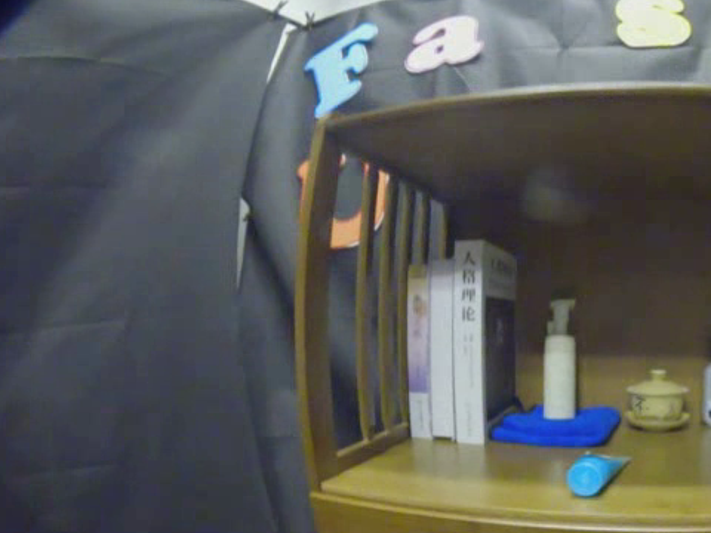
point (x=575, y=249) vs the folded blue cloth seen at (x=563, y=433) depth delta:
15.6 cm
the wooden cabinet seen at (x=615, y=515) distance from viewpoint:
26.2 cm
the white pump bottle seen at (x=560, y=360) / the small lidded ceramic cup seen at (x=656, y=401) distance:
14.5 cm
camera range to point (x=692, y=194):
52.2 cm
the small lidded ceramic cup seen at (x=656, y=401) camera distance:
46.9 cm
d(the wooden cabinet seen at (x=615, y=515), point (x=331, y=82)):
153.8 cm
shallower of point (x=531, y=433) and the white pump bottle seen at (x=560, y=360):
point (x=531, y=433)
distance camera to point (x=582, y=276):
61.5 cm
